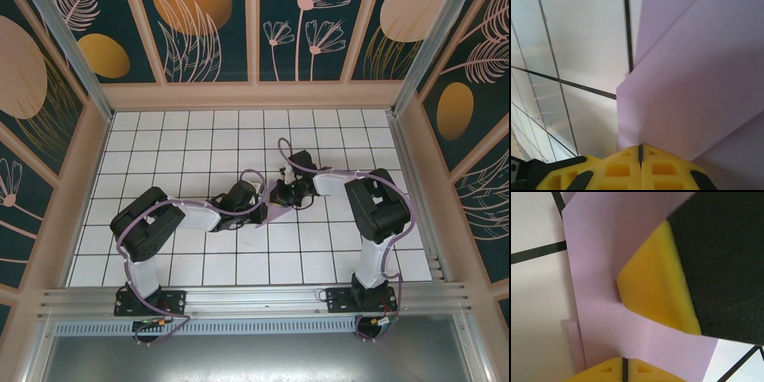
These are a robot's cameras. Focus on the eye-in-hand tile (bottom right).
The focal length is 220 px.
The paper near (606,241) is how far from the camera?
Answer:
About 10.2 cm
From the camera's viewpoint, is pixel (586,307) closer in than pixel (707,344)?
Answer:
Yes
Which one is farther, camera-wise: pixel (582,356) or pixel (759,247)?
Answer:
Pixel (582,356)
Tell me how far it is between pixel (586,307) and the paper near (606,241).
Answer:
About 3.3 cm
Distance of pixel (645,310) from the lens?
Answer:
About 7.9 cm
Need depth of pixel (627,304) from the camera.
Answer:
About 9.1 cm
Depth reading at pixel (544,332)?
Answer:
About 8.1 cm
